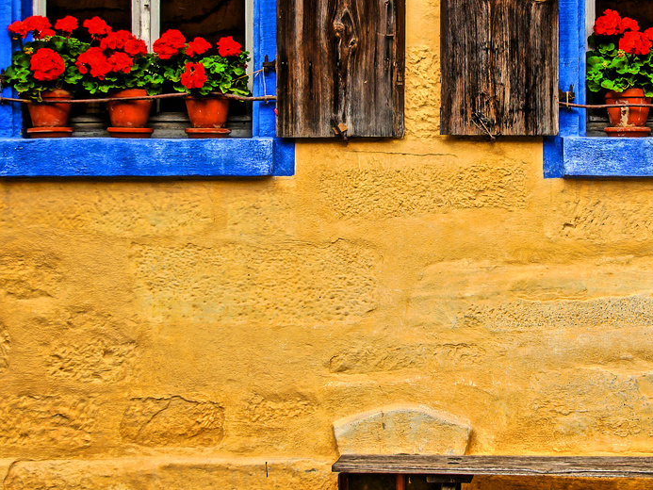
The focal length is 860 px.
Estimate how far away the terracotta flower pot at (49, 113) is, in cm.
318.8
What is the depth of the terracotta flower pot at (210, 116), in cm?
319.7
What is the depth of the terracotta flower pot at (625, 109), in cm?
318.2
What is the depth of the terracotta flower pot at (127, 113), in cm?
318.8
